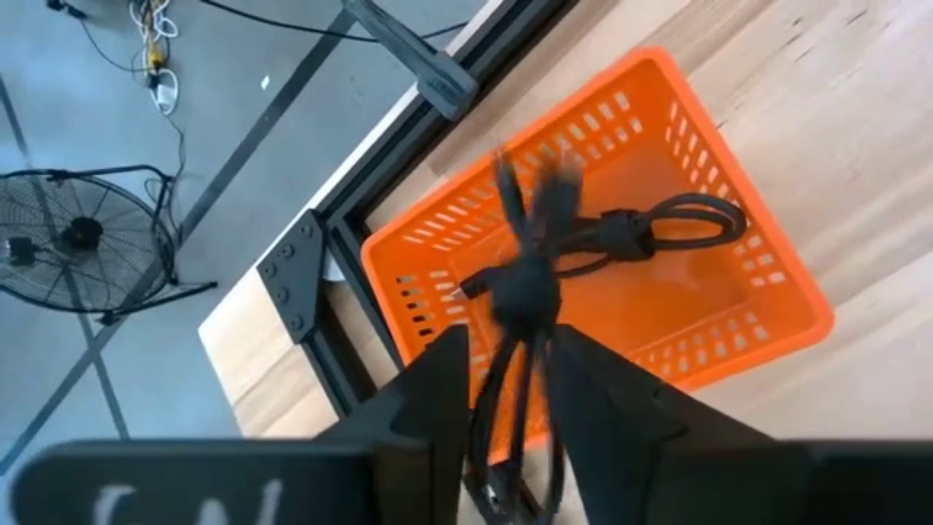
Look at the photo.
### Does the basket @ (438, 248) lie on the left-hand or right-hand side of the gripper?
left

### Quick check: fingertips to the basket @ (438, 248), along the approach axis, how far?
roughly 14.4 cm

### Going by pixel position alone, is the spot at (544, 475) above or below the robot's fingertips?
below

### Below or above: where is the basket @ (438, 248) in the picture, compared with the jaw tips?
above

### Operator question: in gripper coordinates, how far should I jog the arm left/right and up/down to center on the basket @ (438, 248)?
left by 2.8 cm and down by 2.2 cm

